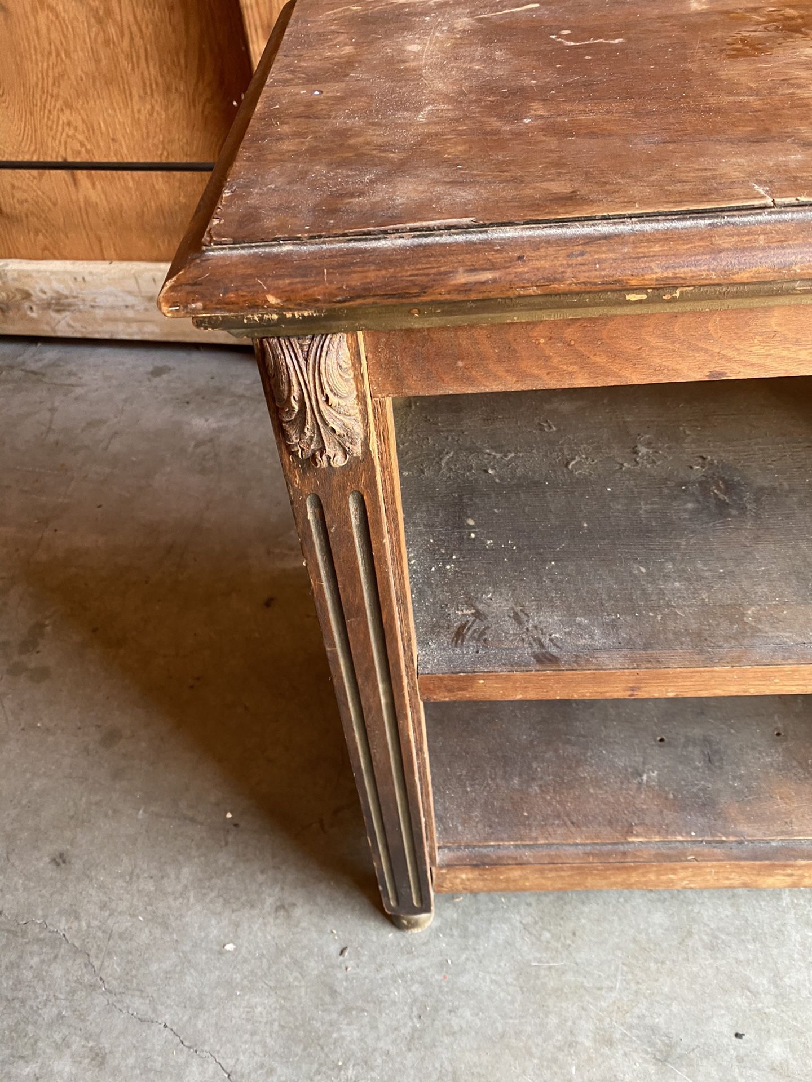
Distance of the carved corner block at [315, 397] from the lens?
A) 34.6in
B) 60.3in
A
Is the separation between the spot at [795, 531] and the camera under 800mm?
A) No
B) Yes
A
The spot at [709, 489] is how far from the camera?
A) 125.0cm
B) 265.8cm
A
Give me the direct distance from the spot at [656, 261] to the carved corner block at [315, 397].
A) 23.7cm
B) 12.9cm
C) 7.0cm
A
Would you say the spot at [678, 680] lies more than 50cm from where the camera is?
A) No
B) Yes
B
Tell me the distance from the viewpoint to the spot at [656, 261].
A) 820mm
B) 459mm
A
